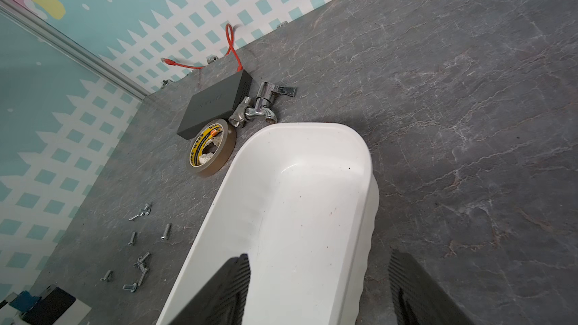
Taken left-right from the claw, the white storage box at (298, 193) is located 0.027 m left.
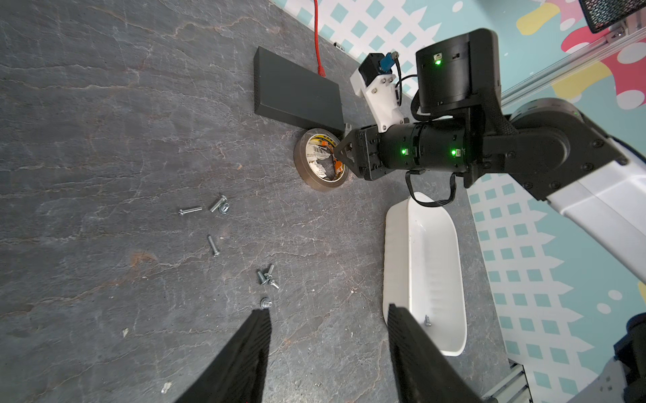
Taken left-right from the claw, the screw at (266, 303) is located 0.071 m left.
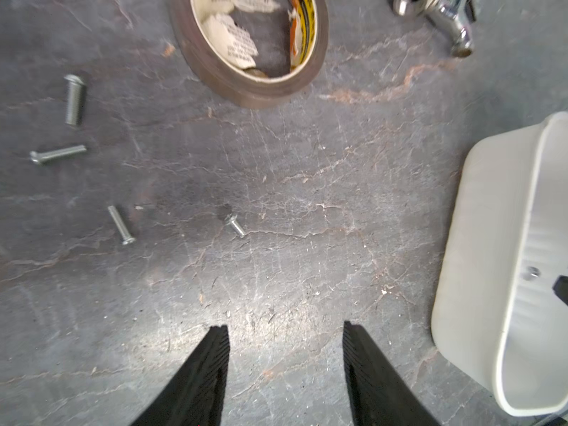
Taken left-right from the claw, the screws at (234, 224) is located 0.031 m left.
